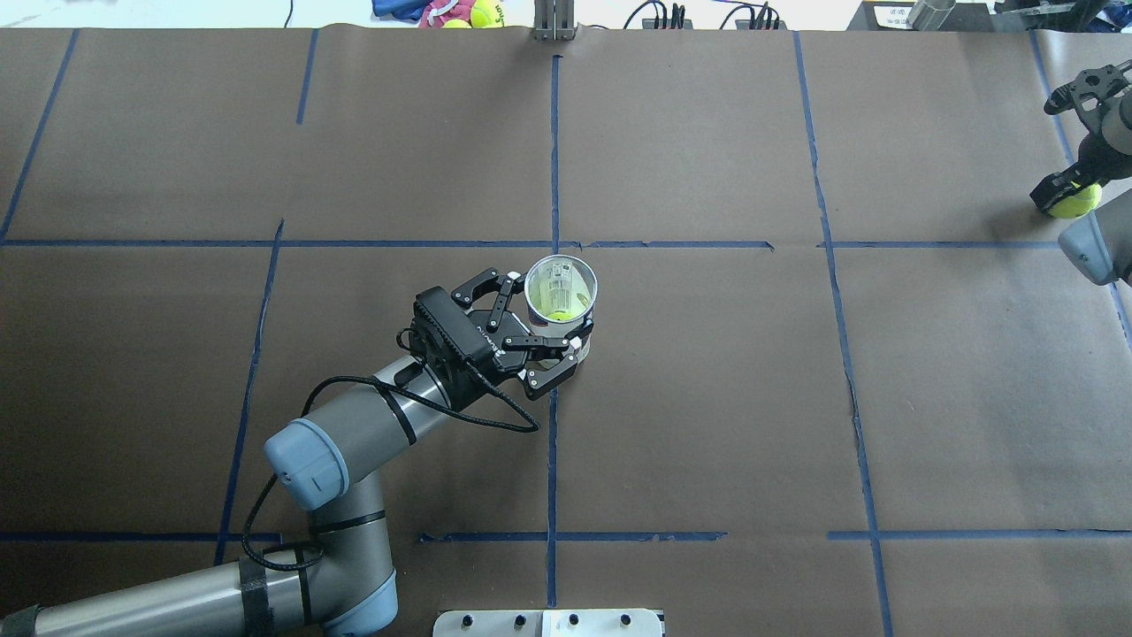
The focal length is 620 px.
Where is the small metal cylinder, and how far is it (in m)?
(928, 14), 1.072 m
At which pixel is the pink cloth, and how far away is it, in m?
(439, 12), 1.158 m
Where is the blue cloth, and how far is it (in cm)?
(404, 11), 117.7 cm
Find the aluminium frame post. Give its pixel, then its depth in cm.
(554, 19), 99.2 cm
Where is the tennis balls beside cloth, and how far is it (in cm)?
(484, 13), 111.3 cm
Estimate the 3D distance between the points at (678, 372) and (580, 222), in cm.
26.3
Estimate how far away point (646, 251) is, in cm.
89.2
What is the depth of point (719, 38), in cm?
103.5
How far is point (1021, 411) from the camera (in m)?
0.816
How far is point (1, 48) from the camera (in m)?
1.019
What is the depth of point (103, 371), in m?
0.822
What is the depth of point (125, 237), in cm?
89.3
